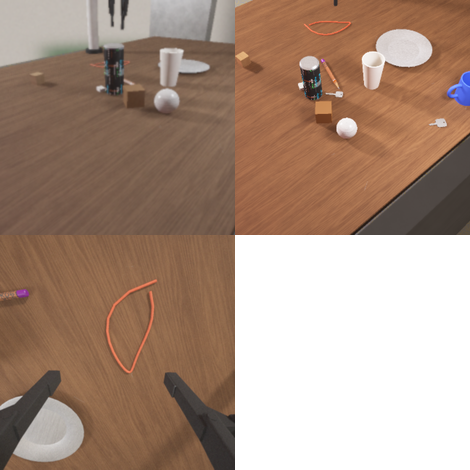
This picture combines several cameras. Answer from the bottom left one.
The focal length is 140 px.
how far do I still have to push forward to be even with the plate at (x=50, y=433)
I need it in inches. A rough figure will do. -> Roughly 5 in.
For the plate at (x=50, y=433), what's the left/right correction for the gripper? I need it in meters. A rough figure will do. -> Looks like 0.15 m to the left.
